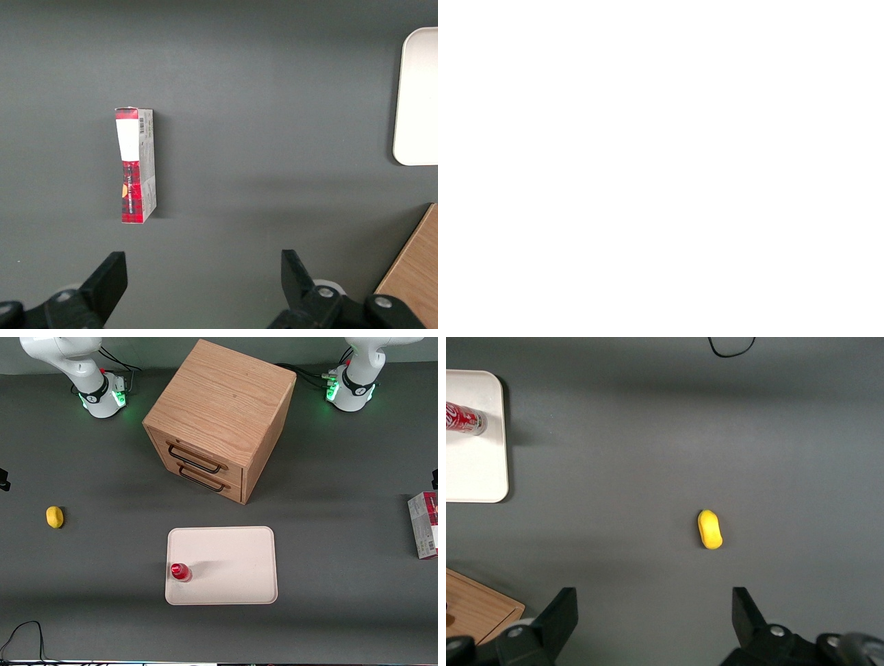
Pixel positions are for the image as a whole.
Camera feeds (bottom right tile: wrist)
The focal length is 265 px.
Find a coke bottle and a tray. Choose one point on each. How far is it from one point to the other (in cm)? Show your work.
Coke bottle: pixel (465, 418), depth ≈ 48.2 cm
Tray: pixel (476, 467), depth ≈ 55.8 cm
Difference across the image ≈ 8.7 cm
Depth difference = 55.8 − 48.2 = 7.6 cm
Total distance = √(difference across the image² + depth difference²) = √(8.7² + 7.6²) = 11.6 cm
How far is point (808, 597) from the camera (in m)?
0.630
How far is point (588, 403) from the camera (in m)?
0.550
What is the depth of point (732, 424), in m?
0.568
